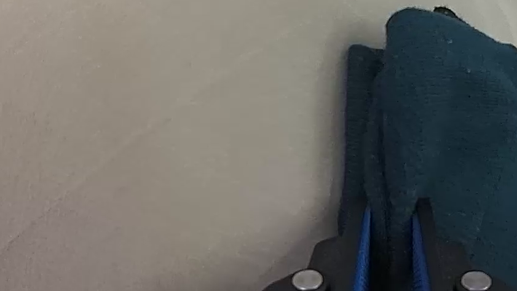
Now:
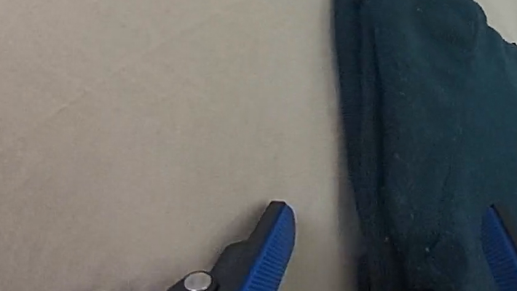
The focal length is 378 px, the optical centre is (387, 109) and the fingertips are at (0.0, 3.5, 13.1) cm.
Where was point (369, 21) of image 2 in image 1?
[384, 92]
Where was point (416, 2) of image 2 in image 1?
[447, 59]
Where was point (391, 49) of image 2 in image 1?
[414, 116]
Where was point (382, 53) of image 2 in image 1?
[402, 122]
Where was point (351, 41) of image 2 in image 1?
[364, 114]
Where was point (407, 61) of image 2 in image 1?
[433, 130]
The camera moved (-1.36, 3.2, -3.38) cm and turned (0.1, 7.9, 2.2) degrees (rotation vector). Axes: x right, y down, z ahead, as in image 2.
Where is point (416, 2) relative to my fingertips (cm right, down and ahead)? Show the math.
In image 1: (447, 59)
Lens distortion: small
Without the rotation = (447, 59) rotated by (-0.1, -7.9, -2.2) degrees = (392, 59)
Parallax in y = 59 - 2 = 57 px
Pixels from centre = 59 - 109 = -50 px
Depth = (focal length * move down - pixels from centre * move ahead) / parallax = (378 * 3.2 - (-50) * (-3.38)) / 57 = (1209.6 - 169) / 57 = 1040.6 / 57 = 18.3 cm
Right of the camera = (x - centre x) * depth / focal length = (416 - 387) * 18.3 / 378 = 1.4 cm
Down from the camera = (y - centre y) * depth / focal length = (2 - 109) * 18.3 / 378 = -5.2 cm
From the fingertips = (right, down, depth) - fingertips = (1.4, -5.2, 18.3) - (0.0, 3.5, 13.1) = (1.4, -8.7, 5.2) cm
If I closed now, would that point be between the fingertips? no
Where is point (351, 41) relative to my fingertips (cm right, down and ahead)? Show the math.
In image 1: (364, 114)
Lens distortion: small
Without the rotation = (364, 114) rotated by (-0.1, -7.9, -2.2) degrees = (311, 117)
Parallax in y = 117 - 41 = 76 px
Pixels from centre = 117 - 109 = 8 px
Depth = (focal length * move down - pixels from centre * move ahead) / parallax = (378 * 3.2 - 8 * (-3.38)) / 76 = (1209.6 - (-27.04)) / 76 = 1236.64 / 76 = 16.3 cm
Right of the camera = (x - centre x) * depth / focal length = (351 - 387) * 16.3 / 378 = -1.6 cm
Down from the camera = (y - centre y) * depth / focal length = (41 - 109) * 16.3 / 378 = -2.9 cm
From the fingertips = (right, down, depth) - fingertips = (-1.6, -2.9, 16.3) - (0.0, 3.5, 13.1) = (-1.6, -6.4, 3.2) cm
If I closed now, would that point be between the fingertips? no
